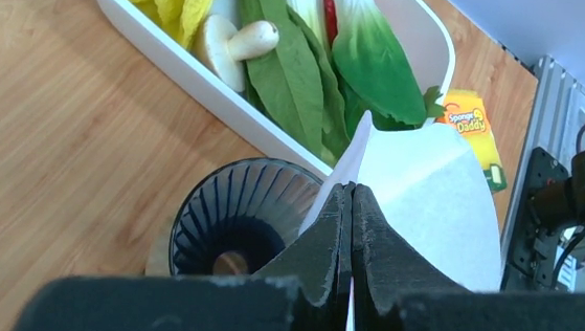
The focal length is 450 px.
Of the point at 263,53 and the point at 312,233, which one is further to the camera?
the point at 263,53

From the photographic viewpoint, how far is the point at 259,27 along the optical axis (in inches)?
16.32

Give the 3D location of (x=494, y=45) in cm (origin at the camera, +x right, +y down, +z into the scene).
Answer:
(32.6, -19.4, 68.6)

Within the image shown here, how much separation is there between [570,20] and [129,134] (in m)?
0.681

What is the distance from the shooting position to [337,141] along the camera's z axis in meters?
0.425

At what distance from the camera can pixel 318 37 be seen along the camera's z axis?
19.44 inches

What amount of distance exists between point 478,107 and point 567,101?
32.0 cm

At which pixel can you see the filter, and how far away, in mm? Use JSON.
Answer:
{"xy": [432, 200], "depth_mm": 189}

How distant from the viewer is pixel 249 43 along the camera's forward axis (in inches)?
16.58

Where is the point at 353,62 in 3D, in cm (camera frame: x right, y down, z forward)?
(5.9, -10.0, 43.3)

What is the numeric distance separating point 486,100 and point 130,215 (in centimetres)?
49.7

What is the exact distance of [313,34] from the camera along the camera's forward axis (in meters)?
0.451

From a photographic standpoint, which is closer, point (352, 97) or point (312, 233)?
point (312, 233)

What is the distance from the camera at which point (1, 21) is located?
1.356 ft

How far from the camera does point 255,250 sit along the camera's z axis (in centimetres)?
29.2

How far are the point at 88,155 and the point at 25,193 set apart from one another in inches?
2.05

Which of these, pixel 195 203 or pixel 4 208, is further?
pixel 4 208

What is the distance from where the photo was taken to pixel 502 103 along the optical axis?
0.645 metres
